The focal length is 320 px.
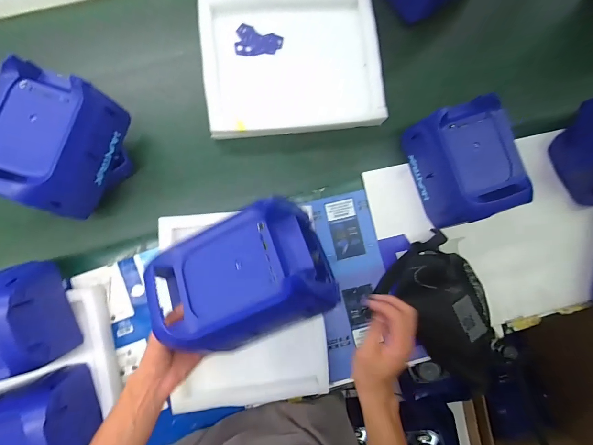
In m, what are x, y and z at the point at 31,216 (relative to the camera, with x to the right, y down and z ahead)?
(-0.554, -0.012, 0.672)

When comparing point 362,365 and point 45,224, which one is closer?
point 362,365

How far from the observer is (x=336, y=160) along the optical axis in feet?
2.247

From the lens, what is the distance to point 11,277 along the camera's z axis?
0.504 metres

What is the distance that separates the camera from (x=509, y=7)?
813 mm

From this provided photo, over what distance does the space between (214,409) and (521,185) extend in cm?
69.7

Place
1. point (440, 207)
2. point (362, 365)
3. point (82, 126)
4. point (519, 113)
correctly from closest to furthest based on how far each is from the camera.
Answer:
1. point (362, 365)
2. point (82, 126)
3. point (440, 207)
4. point (519, 113)

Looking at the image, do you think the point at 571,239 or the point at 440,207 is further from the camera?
the point at 571,239

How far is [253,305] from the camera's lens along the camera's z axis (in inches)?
15.46

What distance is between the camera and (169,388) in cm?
44.8

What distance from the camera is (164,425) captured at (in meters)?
0.613

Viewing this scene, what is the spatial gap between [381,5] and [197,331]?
740 millimetres

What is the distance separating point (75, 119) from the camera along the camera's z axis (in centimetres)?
50.0

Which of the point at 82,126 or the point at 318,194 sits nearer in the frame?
the point at 82,126

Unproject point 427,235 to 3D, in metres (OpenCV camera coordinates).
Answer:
(0.274, 0.027, 0.672)

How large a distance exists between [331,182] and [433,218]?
222mm

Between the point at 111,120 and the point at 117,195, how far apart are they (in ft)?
0.608

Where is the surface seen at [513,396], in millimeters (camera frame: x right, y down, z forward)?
(812, 651, 1199)

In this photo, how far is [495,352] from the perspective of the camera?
123.2cm

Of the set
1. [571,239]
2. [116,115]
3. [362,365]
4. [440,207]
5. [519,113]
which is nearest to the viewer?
[362,365]

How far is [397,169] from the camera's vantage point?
2.186 ft

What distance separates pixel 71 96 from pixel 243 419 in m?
0.603

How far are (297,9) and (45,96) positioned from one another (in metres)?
0.501
